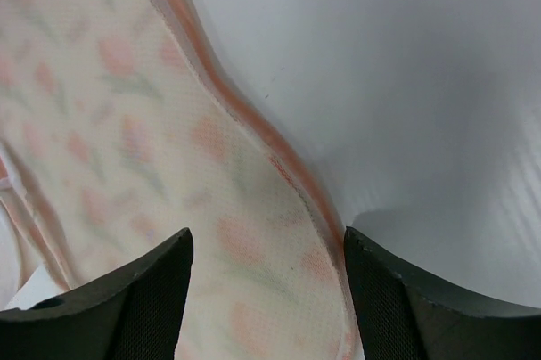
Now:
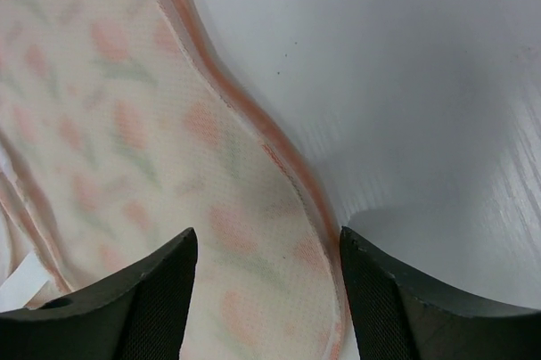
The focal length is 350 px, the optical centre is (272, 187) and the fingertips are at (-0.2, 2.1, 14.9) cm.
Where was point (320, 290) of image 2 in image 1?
[329, 301]
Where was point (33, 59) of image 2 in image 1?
[42, 76]
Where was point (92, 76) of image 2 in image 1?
[99, 91]
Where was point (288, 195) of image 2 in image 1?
[295, 206]
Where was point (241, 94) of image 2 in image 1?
[247, 108]
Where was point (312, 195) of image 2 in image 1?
[319, 206]
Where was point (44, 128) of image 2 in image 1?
[52, 143]
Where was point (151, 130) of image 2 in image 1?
[158, 144]
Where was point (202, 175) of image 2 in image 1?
[209, 188]
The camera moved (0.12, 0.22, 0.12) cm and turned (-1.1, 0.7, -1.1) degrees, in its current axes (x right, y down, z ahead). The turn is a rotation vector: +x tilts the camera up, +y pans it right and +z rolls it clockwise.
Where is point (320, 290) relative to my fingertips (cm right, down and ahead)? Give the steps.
Same point in image 1: (329, 301)
Lens distortion: small
Corrected for the turn = (329, 301) rotated by (1.1, -0.7, 1.1) degrees = (322, 294)
Disparity in y = 294 - 290 = 4 px, too small to triangulate
Depth by eye: about 16.2 cm
Right of the camera = (x - centre x) * depth / focal length = (320 - 272) * 16.2 / 350 = 2.2 cm
Down from the camera = (y - centre y) * depth / focal length = (290 - 187) * 16.2 / 350 = 4.8 cm
Offset = (right, down, depth) - fingertips = (2.2, 4.8, 16.2) - (-0.2, 2.1, 14.9) = (2.4, 2.7, 1.3) cm
Between the fingers? no
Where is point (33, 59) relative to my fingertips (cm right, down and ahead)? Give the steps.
Same point in image 1: (42, 76)
Lens distortion: small
Corrected for the turn = (42, 76) rotated by (1.1, -0.7, 1.1) degrees = (37, 63)
Disparity in x = 37 - 33 = 4 px, too small to triangulate
Depth by eye: about 21.7 cm
Right of the camera: about -15.1 cm
Down from the camera: about -8.1 cm
Offset = (right, down, depth) - fingertips = (-15.1, -8.1, 21.7) - (-0.2, 2.1, 14.9) = (-14.9, -10.2, 6.8) cm
Between the fingers? no
